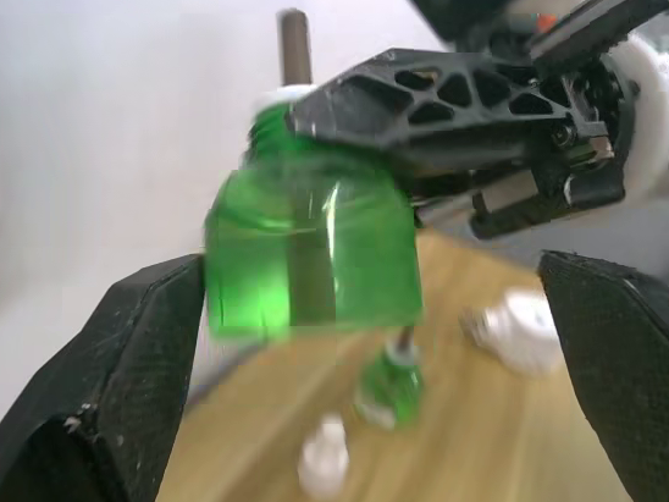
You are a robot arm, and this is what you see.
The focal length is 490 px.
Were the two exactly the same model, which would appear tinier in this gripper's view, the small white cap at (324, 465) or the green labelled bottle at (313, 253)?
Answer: The small white cap.
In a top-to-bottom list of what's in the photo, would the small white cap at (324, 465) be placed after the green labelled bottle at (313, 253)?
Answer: Yes.
